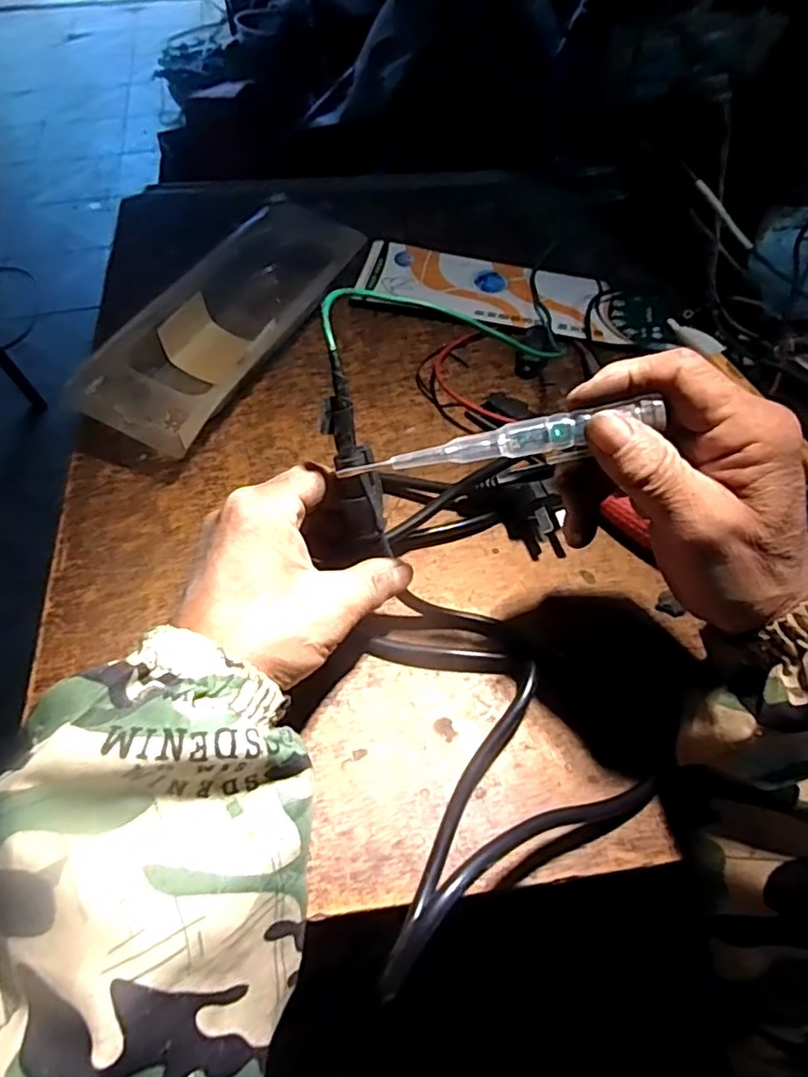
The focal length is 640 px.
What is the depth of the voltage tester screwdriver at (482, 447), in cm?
27.9
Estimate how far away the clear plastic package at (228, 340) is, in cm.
45.7
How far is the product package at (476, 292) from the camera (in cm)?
52.3
